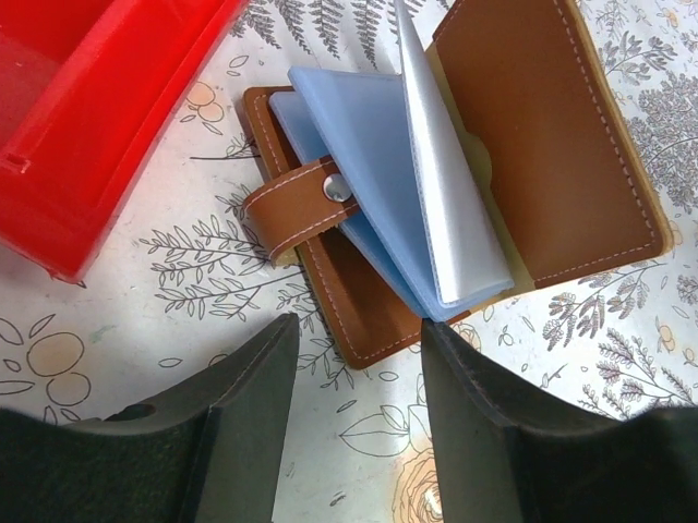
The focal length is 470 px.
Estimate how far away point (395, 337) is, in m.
0.156
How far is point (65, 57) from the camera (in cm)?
14.2
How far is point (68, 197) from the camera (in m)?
0.099
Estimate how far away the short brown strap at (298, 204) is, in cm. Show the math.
Real span ≈ 2.1 cm
Opposite edges: (280, 175), (317, 233)
Span in the image = √((317 − 280)² + (233 − 175)²) = 69 px
Distance from the camera = focal length × real span ÷ span in the image = 470 × 2.1 ÷ 69 = 14.3 cm
